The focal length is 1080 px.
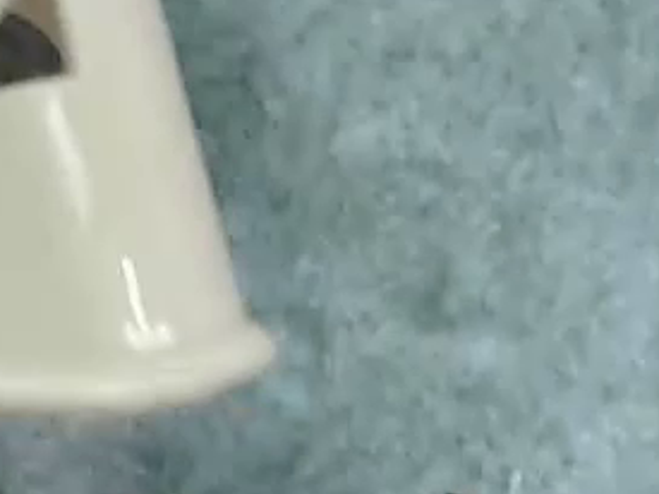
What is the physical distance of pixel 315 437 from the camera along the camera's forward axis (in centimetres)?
16.9

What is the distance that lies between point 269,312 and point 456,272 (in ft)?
0.10

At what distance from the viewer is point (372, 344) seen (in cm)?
17.0

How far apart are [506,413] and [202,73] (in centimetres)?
7.2

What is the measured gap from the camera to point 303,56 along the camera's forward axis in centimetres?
16.8

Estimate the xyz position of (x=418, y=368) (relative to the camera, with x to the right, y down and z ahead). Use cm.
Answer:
(1.4, 1.9, 17.1)

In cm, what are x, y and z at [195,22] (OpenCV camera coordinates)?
(-2.0, -3.4, 16.6)

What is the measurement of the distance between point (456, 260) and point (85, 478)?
0.07m

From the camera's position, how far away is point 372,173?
0.558ft

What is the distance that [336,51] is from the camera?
16.9 cm

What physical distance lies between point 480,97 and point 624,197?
2.8 cm

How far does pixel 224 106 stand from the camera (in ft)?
0.55

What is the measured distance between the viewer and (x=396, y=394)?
171mm

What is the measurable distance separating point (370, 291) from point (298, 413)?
2.2 cm

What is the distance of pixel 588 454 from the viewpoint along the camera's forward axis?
17.5 centimetres

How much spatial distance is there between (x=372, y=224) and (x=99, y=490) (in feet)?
0.20

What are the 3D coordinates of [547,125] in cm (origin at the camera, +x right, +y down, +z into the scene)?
(3.4, -1.9, 17.4)

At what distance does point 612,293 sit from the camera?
6.92 inches
